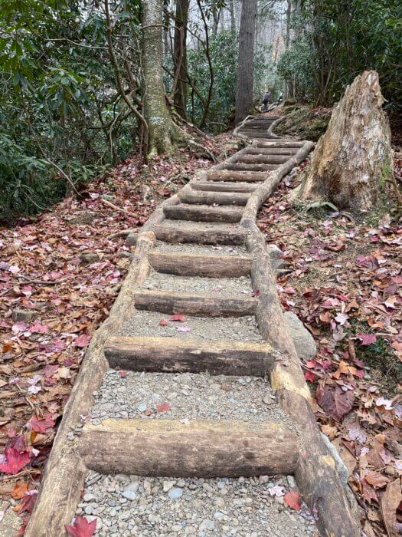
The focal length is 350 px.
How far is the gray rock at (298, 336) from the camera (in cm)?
267.4
